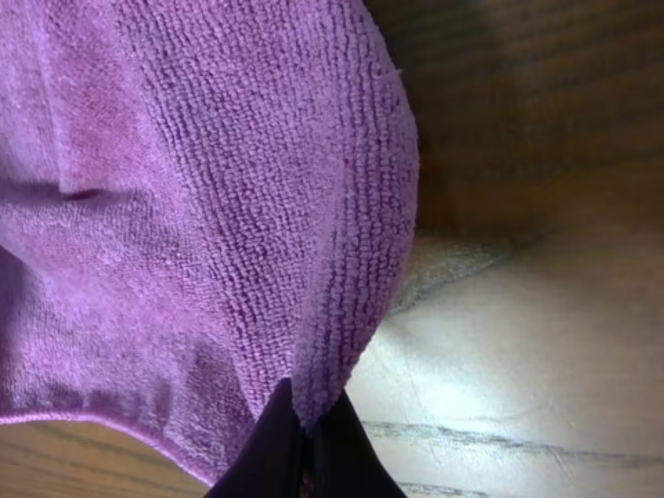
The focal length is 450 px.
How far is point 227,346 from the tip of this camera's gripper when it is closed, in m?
0.062

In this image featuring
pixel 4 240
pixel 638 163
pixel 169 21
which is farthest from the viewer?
pixel 4 240

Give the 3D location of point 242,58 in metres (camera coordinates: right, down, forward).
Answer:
(-0.027, -0.056, 0.131)

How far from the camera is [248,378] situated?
144 millimetres

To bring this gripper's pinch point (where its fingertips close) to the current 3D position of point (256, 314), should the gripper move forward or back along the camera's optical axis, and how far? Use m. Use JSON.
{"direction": "forward", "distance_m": 0.046}

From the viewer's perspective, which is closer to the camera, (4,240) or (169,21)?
(169,21)

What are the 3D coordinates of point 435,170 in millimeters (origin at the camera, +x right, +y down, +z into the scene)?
(28, -21, 124)

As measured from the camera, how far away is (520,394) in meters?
0.130

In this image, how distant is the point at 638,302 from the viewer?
11.4 centimetres

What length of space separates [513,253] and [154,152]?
4.52 inches

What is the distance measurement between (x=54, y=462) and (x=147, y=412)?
0.112 m

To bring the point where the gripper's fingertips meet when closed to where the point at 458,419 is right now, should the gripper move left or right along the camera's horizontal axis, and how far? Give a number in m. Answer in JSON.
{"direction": "right", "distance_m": 0.044}

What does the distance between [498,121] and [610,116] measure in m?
0.024

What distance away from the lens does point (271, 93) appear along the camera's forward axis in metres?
0.131

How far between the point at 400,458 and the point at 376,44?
12.6 cm

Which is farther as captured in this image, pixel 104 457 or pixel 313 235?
pixel 104 457

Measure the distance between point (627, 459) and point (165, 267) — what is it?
0.477 ft

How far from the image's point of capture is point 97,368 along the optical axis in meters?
0.180

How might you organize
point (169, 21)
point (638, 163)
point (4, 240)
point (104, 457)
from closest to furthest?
1. point (638, 163)
2. point (169, 21)
3. point (4, 240)
4. point (104, 457)

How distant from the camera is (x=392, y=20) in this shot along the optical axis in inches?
4.70

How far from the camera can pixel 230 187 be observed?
0.138 metres

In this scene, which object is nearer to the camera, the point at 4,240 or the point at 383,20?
the point at 383,20

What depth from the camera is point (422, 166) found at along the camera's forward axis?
125 mm

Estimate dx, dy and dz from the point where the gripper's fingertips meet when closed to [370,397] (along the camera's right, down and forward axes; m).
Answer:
(0.018, 0.014, 0.053)

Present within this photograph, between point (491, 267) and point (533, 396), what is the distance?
38 mm

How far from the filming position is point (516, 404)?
0.428 ft

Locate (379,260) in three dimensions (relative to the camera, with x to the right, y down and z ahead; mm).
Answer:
(10, 3, 97)
